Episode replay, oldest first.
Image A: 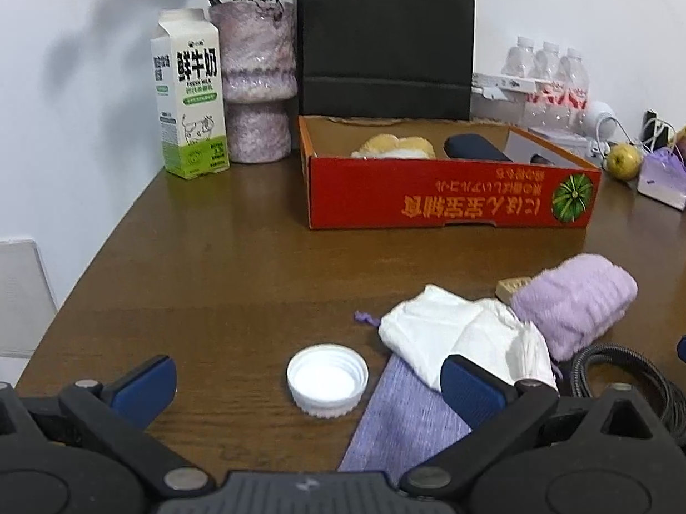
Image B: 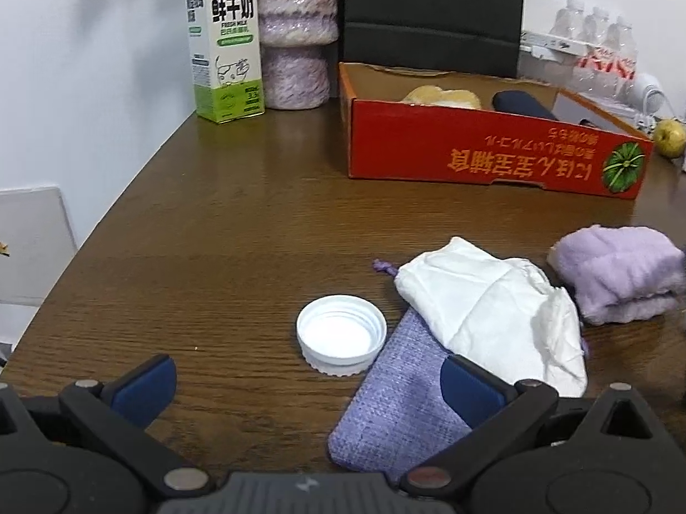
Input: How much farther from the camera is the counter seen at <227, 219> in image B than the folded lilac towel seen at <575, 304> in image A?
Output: 10.2 cm
